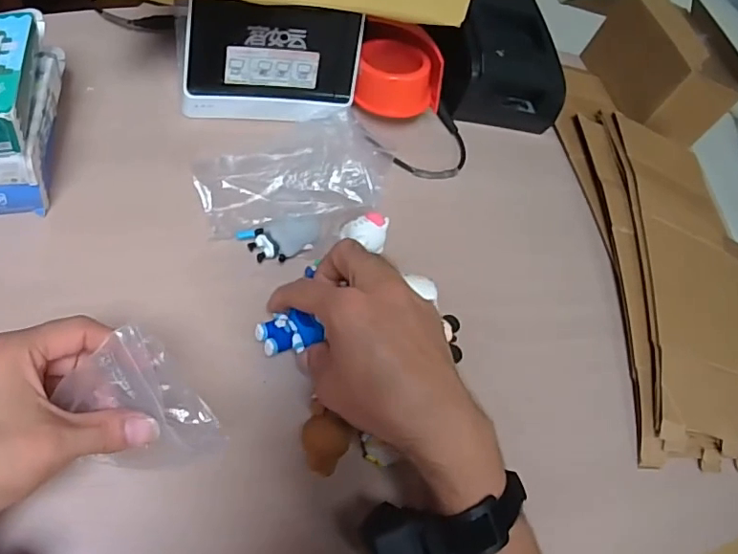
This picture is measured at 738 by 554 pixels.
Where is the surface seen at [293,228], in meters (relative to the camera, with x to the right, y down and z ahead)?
(-0.058, -0.037, 0.456)

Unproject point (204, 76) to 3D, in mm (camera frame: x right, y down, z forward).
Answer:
(-128, -175, 471)

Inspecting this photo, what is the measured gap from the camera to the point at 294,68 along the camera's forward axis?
0.49 meters

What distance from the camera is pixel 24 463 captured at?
0.799 feet

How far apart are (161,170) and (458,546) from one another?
358mm

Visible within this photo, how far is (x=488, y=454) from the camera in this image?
33.5cm

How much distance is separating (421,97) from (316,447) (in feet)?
1.10

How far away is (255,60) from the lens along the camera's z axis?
0.48 m

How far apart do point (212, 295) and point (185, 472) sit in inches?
5.29

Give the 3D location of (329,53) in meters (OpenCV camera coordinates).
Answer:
(-0.023, -0.194, 0.492)

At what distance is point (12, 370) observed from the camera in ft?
0.85

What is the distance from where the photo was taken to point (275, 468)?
0.39 m

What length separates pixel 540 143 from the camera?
0.65 metres

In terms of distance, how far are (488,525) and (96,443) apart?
0.23 metres

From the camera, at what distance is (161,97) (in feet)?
1.62

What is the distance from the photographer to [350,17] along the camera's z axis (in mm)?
474

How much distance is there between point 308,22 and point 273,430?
1.087 ft
